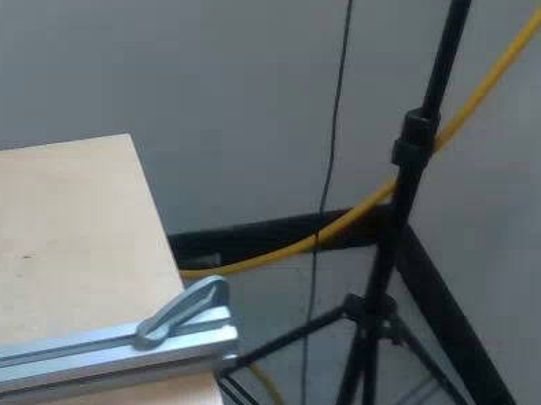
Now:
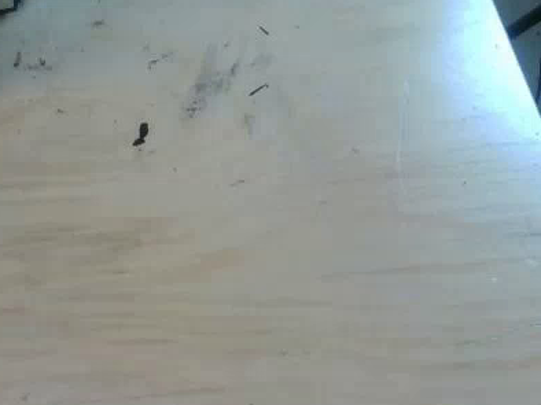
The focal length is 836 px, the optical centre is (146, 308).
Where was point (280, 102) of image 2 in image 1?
out of view
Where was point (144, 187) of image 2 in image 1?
out of view
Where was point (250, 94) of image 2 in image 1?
out of view
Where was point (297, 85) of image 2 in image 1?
out of view
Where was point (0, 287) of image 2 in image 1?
out of view
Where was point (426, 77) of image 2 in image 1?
out of view
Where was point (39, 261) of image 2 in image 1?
out of view
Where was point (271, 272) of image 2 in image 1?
out of view
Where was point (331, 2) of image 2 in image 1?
out of view
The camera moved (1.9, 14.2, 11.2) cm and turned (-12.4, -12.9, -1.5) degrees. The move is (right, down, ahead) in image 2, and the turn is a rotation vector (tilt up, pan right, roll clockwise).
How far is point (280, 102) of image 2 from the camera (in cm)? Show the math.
In image 1: out of view, so can't triangulate
Depth: about 37.5 cm
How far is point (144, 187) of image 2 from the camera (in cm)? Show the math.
In image 1: out of view, so can't triangulate
Depth: about 36.3 cm
